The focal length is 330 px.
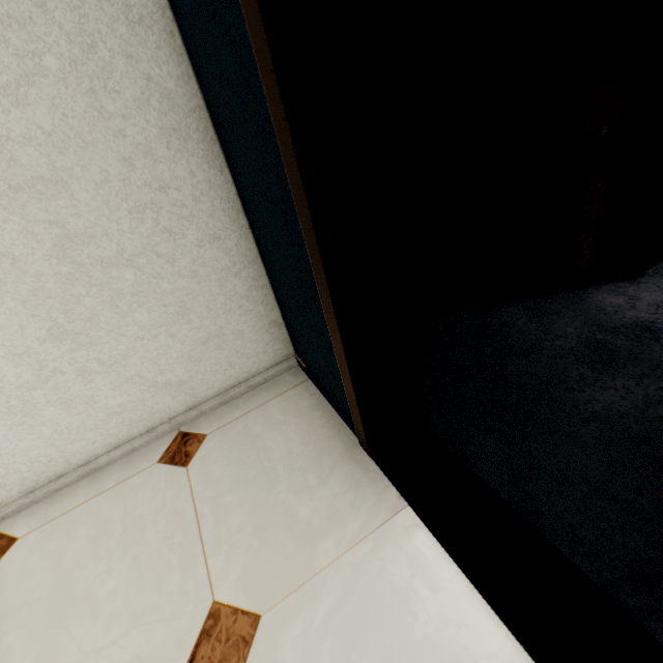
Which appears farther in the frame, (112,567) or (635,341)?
(635,341)

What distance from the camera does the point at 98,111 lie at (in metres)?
0.98

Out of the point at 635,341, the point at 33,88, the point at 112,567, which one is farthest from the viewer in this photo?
the point at 635,341

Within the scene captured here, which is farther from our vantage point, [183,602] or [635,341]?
[635,341]

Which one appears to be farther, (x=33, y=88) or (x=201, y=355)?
(x=201, y=355)

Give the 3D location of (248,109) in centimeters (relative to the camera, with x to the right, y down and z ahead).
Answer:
(-20, -54, 80)

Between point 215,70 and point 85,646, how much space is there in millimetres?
1633

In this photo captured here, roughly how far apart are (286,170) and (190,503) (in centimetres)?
119

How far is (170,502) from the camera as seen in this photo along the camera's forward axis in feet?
4.10

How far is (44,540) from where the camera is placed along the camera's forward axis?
1238 mm

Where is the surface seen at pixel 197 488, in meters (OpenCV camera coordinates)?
(-0.52, 0.60, 1.28)

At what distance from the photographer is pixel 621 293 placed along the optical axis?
65.0 inches

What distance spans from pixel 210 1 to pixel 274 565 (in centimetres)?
145

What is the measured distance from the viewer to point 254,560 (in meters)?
1.03

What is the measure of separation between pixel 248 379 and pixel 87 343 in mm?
668

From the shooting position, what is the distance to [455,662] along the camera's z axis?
77cm

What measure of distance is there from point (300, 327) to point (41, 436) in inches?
42.9

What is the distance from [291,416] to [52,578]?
96 cm

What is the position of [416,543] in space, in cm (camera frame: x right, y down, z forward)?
(25, 62, 97)

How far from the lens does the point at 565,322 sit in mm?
1571

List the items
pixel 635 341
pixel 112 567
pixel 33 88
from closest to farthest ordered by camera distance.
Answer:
pixel 33 88
pixel 112 567
pixel 635 341

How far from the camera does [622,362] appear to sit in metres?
1.33

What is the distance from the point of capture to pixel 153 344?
4.42 ft
